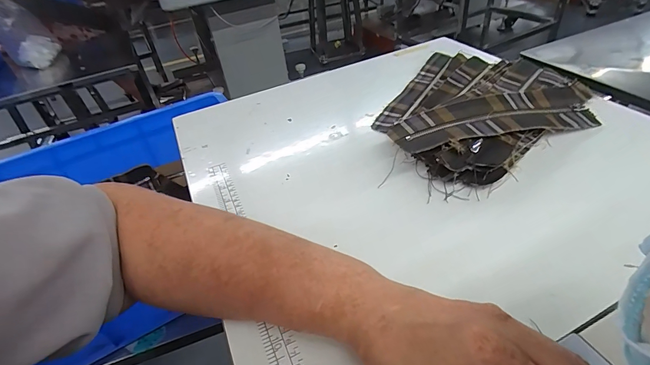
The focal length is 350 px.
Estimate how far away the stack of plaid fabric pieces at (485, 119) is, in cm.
47.2
